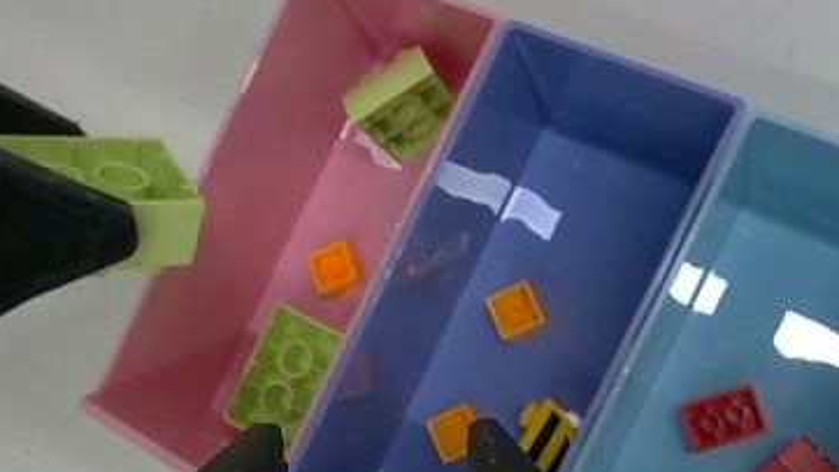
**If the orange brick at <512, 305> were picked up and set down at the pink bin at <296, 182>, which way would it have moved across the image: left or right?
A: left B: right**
A

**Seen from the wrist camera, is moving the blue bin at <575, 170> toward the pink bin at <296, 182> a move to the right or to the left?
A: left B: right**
A

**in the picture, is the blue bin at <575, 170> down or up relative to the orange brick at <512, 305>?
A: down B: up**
B

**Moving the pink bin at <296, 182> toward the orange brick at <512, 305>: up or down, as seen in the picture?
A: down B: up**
A

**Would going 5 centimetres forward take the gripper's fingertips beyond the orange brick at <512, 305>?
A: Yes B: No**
B

